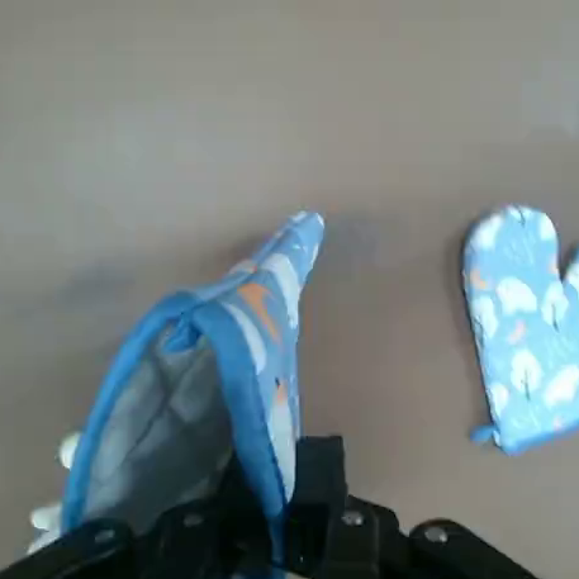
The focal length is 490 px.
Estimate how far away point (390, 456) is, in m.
0.52
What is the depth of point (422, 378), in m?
0.51
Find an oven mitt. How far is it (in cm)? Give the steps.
Location: (536, 322)
Edges: (521, 450), (539, 211)
Span in the image = sqrt((539 - 521)^2 + (450 - 211)^2) = 240 px
Physical span ≈ 25.9 cm
Depth = focal length * physical span / span in the image = 490 * 25.9 / 240 = 52.9 cm
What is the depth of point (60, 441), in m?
0.43
